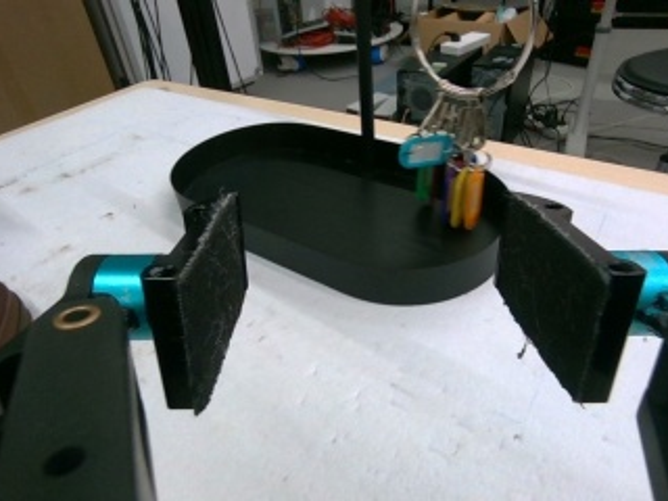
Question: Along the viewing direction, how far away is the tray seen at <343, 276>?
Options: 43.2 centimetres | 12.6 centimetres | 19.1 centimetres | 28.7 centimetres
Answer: 28.7 centimetres

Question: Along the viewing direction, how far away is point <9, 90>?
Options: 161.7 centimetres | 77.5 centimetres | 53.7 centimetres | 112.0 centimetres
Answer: 161.7 centimetres

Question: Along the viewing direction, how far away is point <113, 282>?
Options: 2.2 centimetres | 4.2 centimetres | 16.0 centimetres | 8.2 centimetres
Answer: 8.2 centimetres

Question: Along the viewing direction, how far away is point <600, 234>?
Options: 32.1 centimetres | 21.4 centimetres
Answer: 32.1 centimetres

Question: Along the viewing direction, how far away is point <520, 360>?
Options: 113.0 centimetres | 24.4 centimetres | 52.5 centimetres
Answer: 24.4 centimetres

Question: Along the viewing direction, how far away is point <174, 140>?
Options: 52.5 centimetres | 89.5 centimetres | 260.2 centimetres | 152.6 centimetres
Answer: 52.5 centimetres

